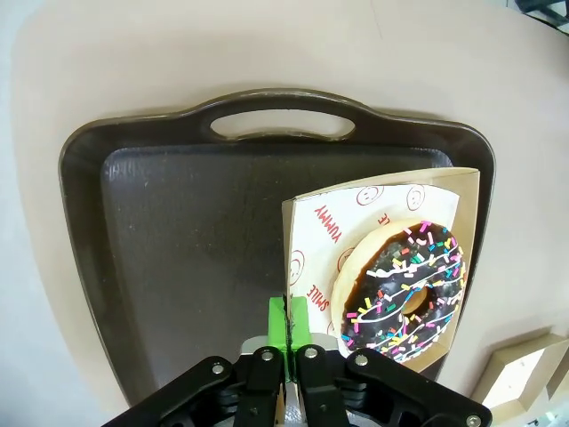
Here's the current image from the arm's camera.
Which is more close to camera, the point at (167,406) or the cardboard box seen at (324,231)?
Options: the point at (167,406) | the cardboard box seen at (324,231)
the point at (167,406)
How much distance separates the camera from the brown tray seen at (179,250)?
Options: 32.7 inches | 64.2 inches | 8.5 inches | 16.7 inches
8.5 inches
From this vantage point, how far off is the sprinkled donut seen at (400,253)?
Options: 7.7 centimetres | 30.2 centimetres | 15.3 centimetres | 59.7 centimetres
15.3 centimetres
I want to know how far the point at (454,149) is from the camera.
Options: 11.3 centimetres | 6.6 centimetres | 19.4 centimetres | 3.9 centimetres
19.4 centimetres
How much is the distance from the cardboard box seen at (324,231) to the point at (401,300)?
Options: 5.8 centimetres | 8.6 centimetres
5.8 centimetres
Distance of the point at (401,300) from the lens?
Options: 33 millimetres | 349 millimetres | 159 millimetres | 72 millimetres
159 millimetres
